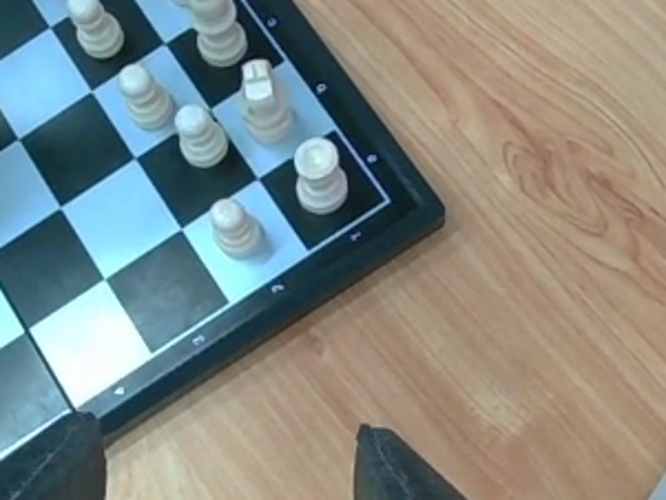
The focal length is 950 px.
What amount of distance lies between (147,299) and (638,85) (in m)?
0.189

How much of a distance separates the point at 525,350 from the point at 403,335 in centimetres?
4.1

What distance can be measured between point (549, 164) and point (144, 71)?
0.144 m

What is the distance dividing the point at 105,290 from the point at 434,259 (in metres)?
0.115

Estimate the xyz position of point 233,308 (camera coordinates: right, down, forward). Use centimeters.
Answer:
(-3.4, 2.0, 31.9)

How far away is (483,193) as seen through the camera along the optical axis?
342 millimetres

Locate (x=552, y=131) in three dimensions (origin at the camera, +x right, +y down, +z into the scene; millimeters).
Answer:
(77, -41, 348)

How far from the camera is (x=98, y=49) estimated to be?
1.115 feet

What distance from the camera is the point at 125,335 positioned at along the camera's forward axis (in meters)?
0.318

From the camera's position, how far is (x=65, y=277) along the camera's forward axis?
0.325 m

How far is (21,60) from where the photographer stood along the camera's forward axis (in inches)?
13.72

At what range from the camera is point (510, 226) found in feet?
1.111

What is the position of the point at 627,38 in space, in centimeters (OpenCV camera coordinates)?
(10.5, -7.5, 35.6)

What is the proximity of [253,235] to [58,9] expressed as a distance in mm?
119

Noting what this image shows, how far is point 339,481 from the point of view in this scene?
0.317 meters

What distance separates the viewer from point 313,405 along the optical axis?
32.4 centimetres

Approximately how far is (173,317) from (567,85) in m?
0.163

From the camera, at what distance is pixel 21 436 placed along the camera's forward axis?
31.0 centimetres
